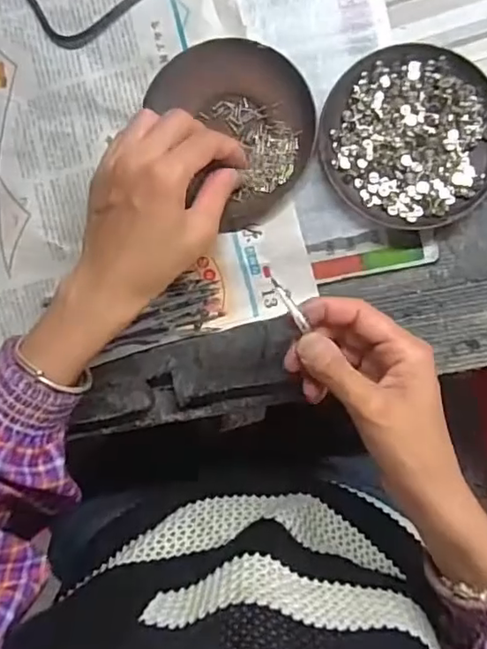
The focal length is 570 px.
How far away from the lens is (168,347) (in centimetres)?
39.1

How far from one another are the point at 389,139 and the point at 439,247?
0.259ft

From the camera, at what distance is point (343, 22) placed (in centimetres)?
35.6

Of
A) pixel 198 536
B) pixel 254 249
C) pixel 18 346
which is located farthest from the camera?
pixel 198 536

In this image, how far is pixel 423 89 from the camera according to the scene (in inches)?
13.65

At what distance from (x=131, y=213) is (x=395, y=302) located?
18.0 centimetres

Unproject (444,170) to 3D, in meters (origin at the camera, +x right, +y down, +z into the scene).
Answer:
(0.128, -0.099, 0.350)

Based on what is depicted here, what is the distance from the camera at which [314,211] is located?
37.6 cm

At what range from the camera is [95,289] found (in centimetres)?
32.5

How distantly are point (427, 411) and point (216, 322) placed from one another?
14.9cm

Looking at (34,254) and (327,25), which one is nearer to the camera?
(327,25)

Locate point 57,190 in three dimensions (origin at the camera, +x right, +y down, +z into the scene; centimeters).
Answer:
(-13.2, -9.7, 40.5)

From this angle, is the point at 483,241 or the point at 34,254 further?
the point at 34,254

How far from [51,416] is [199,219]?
0.141 m

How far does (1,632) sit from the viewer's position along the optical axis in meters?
0.324

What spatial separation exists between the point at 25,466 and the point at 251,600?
14.7 centimetres

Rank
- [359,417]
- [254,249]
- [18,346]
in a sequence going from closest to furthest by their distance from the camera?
[359,417]
[18,346]
[254,249]

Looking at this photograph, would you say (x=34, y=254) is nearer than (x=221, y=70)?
No

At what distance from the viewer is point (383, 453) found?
12.28 inches

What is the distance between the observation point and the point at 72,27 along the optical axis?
0.389 meters

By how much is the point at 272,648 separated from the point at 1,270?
290mm

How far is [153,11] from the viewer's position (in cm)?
38.0

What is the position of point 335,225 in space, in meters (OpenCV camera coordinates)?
(0.061, -0.067, 0.374)
